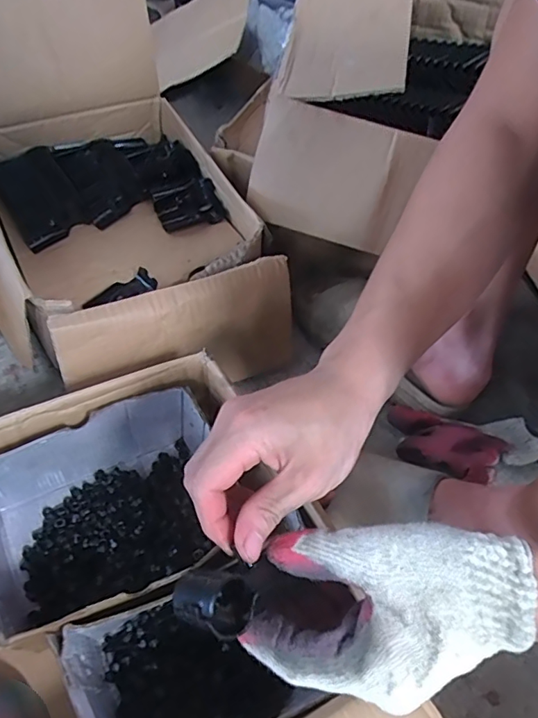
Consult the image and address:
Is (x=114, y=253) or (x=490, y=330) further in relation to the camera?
(x=114, y=253)

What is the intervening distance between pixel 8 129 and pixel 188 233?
10.89 inches

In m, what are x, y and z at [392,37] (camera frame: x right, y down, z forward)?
(0.143, -0.375, 0.622)

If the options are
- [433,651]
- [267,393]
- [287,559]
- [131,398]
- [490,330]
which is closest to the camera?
[433,651]

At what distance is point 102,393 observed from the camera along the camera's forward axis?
440 mm

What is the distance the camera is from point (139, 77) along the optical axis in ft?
2.35

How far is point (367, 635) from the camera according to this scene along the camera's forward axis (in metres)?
0.24

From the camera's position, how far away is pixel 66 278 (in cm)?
58.6

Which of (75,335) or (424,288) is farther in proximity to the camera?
(75,335)

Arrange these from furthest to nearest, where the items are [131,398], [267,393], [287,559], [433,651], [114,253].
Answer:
[114,253] > [131,398] > [267,393] > [287,559] > [433,651]

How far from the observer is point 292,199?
2.022ft

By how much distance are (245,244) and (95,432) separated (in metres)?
0.26

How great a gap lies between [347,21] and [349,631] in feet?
2.26

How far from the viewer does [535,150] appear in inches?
14.05

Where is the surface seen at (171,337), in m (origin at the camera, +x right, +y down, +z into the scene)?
(-0.102, -0.022, 0.527)

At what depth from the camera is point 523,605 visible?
24.4 centimetres

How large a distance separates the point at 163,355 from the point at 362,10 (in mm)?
502

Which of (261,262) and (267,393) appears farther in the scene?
(261,262)

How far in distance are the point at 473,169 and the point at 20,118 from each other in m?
0.58

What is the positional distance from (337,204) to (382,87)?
127 mm

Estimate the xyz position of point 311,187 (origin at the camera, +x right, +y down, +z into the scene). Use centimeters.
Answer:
(4.8, -19.9, 60.8)

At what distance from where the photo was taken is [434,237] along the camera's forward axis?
353 millimetres

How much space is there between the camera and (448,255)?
0.35m
